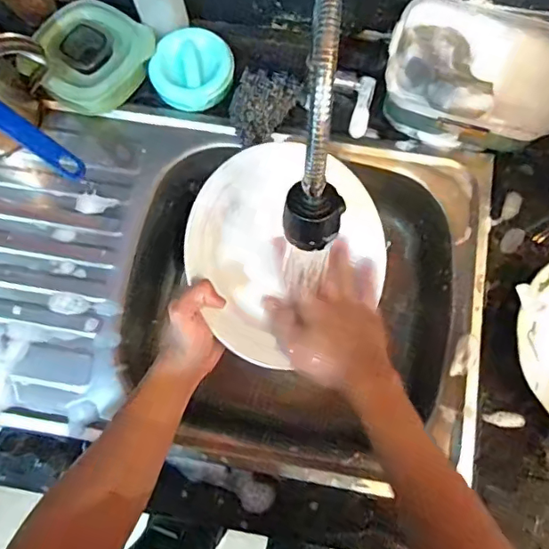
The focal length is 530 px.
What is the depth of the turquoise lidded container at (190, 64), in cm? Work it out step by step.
Opposite edges: (147, 69), (234, 69)
Physical span ~ 10.9 cm
Span in pixels = 234 - 147 = 87 px
Depth = focal length * physical span / span in pixels = 530 * 10.9 / 87 = 66.4 cm
